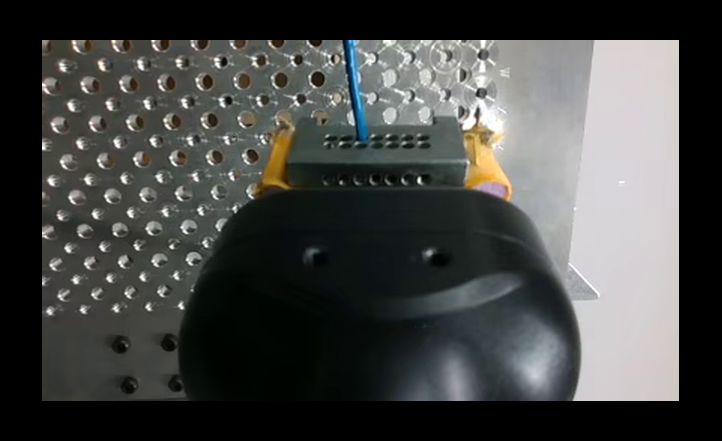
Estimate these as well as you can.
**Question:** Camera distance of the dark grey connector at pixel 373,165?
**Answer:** 117 millimetres.

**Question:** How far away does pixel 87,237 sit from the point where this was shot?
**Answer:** 265 millimetres.

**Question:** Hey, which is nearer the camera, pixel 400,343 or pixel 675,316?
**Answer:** Pixel 400,343.

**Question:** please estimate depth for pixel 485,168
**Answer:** 126 millimetres.

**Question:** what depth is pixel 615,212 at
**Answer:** 299 millimetres.

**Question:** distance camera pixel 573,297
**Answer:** 316 millimetres.

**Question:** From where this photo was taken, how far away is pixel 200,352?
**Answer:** 78 millimetres.

